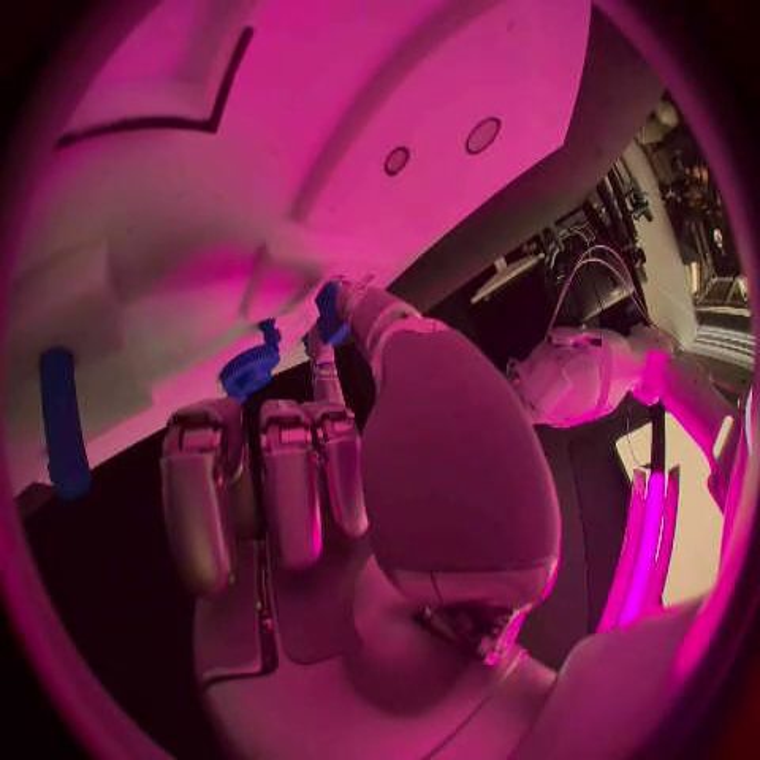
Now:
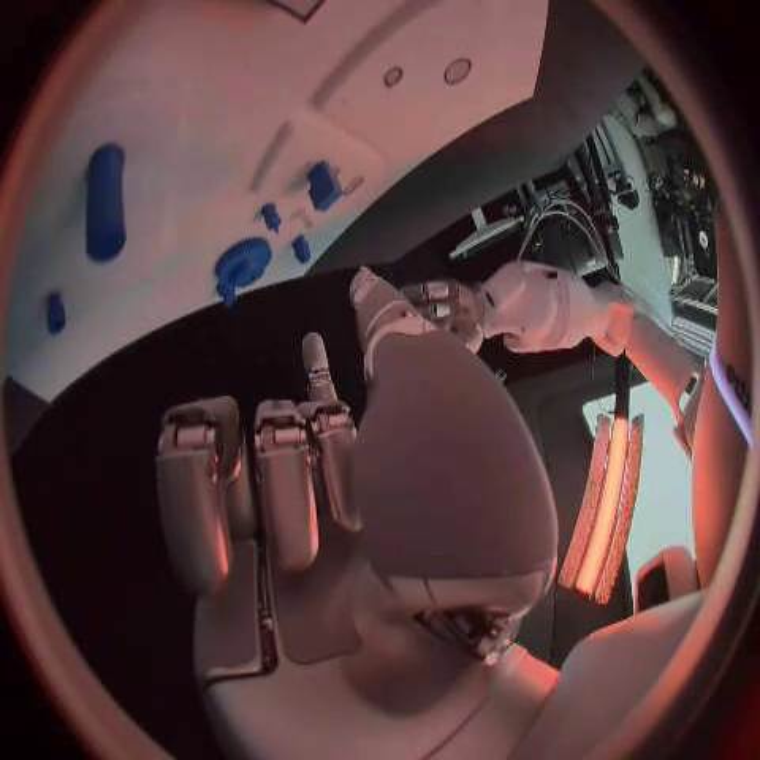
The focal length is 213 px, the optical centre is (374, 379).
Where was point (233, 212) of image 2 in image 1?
[227, 335]
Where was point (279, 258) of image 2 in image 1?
[291, 351]
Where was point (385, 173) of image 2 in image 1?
[400, 259]
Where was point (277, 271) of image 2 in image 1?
[291, 360]
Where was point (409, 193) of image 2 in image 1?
[428, 268]
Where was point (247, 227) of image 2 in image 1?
[248, 340]
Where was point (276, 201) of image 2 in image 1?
[275, 314]
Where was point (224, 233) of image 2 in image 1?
[222, 351]
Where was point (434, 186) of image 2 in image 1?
[455, 255]
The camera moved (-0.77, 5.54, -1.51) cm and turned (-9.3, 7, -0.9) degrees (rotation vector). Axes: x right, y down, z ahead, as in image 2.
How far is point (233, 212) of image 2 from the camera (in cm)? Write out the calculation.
Match in image 1: (227, 335)
Lens distortion: too large to triangulate
Estimated depth ≈ 12.0 cm
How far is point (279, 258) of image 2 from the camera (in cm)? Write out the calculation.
Match in image 1: (291, 351)
Lens distortion: too large to triangulate
Estimated depth ≈ 23.7 cm
